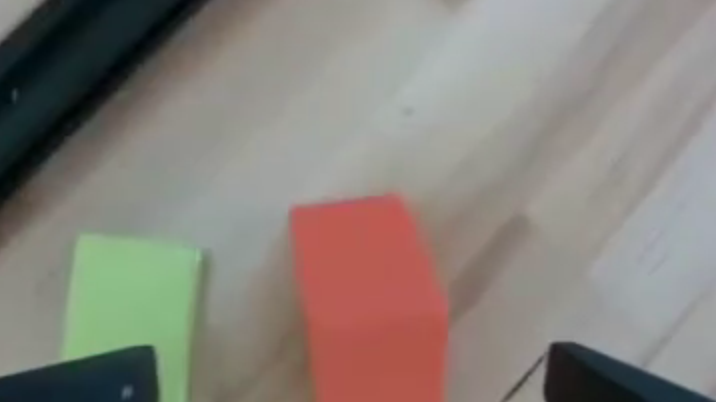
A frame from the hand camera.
Which of left or right would make the claim 'the light green block seen at <135, 301> isn't on the gripper's ___' the truth, judging by the camera view?
Answer: Right
If this photo is mirrored horizontally, which side of the light green block seen at <135, 301> will the red block seen at <371, 315> be on, left or right?
Answer: Left
